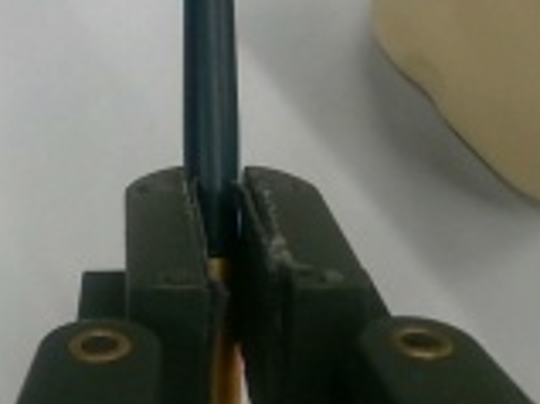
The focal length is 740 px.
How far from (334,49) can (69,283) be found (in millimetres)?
99

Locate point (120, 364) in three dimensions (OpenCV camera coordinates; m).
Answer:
(-0.015, 0.016, 0.070)

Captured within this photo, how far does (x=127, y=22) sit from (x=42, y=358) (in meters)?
0.15

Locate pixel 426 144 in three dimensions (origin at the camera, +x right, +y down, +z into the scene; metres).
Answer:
(0.040, -0.015, 0.205)

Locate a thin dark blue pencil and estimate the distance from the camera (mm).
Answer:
(212,15), 103 mm

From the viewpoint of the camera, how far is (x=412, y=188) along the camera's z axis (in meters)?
0.20

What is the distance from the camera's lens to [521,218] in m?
0.20

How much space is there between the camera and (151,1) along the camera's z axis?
212 mm

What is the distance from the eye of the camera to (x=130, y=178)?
186mm

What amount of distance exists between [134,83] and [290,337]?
0.13 metres

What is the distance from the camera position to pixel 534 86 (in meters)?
0.17

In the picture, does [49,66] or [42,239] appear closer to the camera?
[42,239]

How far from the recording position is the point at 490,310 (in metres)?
0.19

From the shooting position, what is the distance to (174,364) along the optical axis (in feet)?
0.26

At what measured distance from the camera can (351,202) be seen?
19.3 centimetres

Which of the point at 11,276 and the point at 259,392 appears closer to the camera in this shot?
the point at 259,392

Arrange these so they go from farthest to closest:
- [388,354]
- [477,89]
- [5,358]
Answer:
[477,89], [5,358], [388,354]
